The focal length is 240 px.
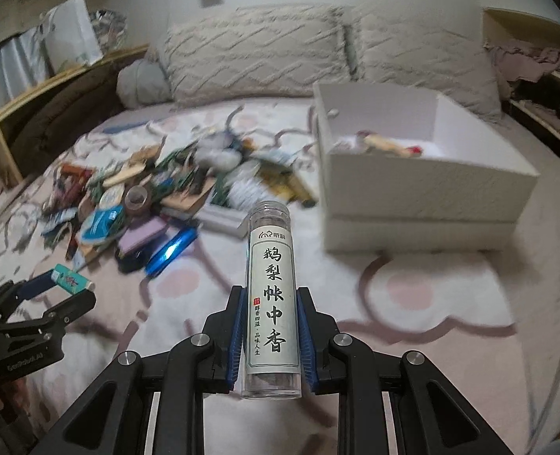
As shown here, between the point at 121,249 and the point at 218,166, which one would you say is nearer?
the point at 121,249

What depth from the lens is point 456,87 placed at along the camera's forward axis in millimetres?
613

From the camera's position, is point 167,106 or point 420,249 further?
point 167,106

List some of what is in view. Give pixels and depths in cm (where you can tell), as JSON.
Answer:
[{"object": "clear incense tube", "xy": [271, 300]}, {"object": "blue lighter", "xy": [170, 253], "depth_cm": 25.9}, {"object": "brown blanket", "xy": [52, 111]}, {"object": "open white box", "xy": [418, 182], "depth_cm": 18.3}]

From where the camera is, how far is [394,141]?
428 mm

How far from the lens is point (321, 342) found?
7.7 cm

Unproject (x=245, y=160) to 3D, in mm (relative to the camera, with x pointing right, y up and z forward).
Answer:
(-50, 96, 339)

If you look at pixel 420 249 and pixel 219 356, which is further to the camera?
pixel 420 249

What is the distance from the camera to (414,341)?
0.161 m

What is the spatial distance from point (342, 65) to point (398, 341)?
849mm

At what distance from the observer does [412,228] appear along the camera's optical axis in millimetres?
218

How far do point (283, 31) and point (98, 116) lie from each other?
0.799 meters

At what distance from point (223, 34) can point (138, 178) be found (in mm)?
654

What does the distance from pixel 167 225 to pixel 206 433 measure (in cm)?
25.0

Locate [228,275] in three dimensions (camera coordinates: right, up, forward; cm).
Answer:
(-5.1, -4.7, 23.3)

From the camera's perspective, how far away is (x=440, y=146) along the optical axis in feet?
1.287

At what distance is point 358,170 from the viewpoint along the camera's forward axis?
185 millimetres

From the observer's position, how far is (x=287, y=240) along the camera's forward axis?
125mm
